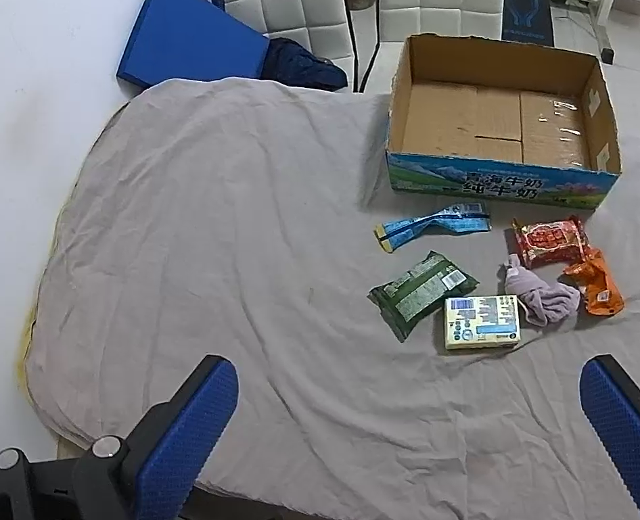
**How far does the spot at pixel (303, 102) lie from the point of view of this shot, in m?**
Looking through the camera, the spot at pixel (303, 102) is about 0.749 meters away.

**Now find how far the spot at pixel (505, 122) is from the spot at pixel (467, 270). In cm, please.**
distance from the spot at pixel (467, 270) to the spot at pixel (505, 122) is roughly 28.7 centimeters

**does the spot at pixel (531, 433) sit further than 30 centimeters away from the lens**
yep

